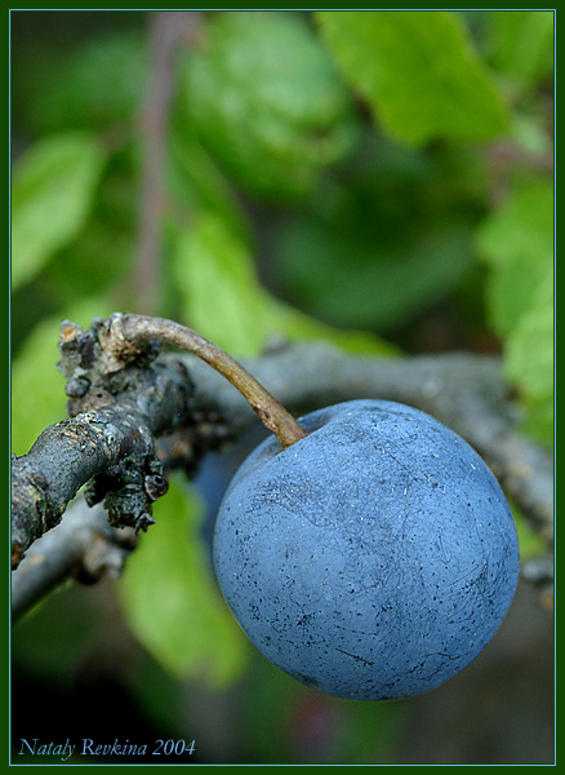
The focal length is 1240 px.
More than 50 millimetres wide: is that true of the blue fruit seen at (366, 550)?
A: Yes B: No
B
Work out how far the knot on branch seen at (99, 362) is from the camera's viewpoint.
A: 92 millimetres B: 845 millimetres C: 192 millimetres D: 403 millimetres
A
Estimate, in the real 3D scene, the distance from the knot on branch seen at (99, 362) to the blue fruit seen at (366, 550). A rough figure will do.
25 millimetres
